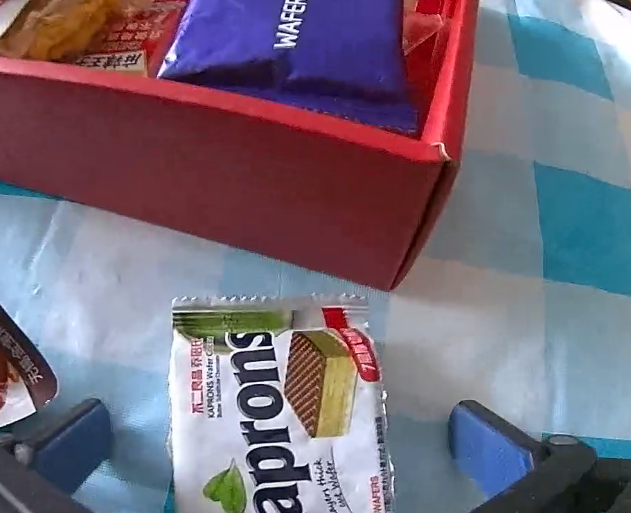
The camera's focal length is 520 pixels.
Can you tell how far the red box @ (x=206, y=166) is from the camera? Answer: 134 mm.
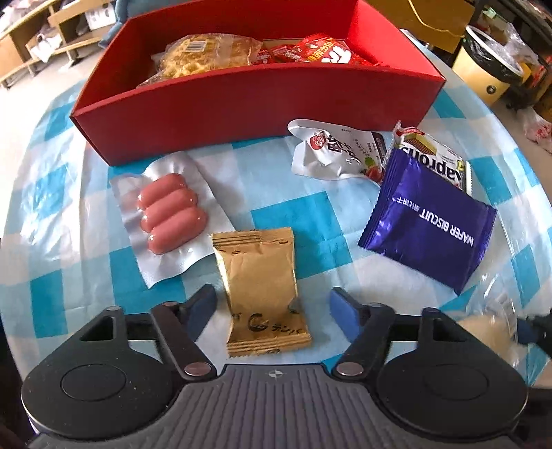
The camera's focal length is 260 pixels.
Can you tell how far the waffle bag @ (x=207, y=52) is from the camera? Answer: 171 mm.
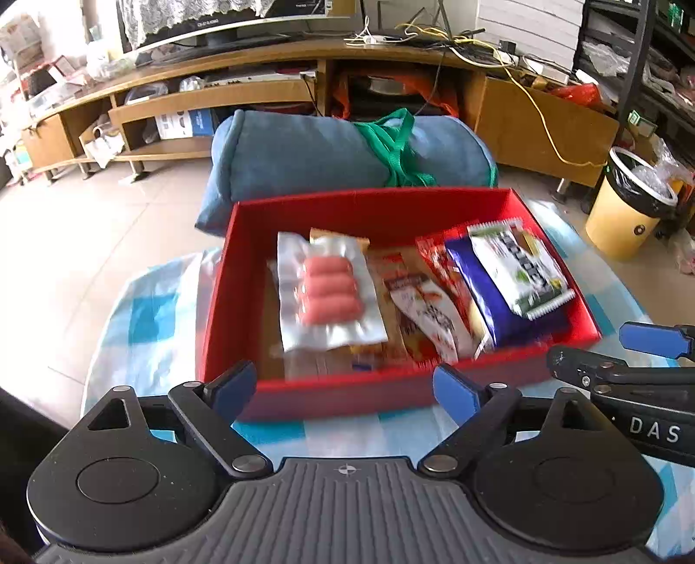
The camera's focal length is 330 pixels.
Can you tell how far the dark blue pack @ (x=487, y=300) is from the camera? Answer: 223 mm.
